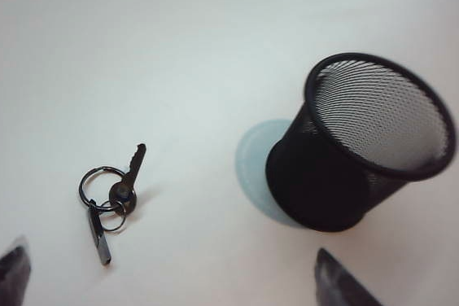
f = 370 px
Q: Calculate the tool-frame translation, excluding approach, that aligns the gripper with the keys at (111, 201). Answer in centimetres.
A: left 5.7 cm, down 9.7 cm
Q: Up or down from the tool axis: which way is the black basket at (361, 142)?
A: down
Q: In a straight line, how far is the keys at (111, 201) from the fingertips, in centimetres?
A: 17.1 cm
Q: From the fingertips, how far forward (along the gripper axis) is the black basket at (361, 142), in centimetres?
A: 16.9 cm
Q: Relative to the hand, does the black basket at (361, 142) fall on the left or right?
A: right
